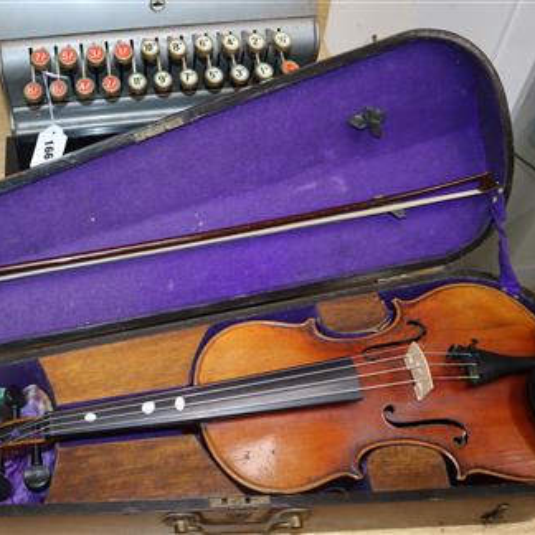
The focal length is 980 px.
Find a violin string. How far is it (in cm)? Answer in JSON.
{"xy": [195, 395], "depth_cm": 85.0}
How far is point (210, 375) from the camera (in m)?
0.879
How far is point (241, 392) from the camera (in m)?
0.850
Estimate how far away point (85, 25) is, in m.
1.007
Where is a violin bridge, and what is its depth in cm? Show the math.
Position in the image: (418, 370)
Endpoints: (411, 342), (425, 397)
Size in pixels = sqrt((425 - 411)^2 + (397 - 342)^2) = 57 px
True size: about 5.0 cm
Distance = focal length * true size / size in pixels = 980 * 5.0 / 57 = 86.0 cm
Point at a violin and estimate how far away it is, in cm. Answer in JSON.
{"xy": [329, 402], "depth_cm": 85.4}
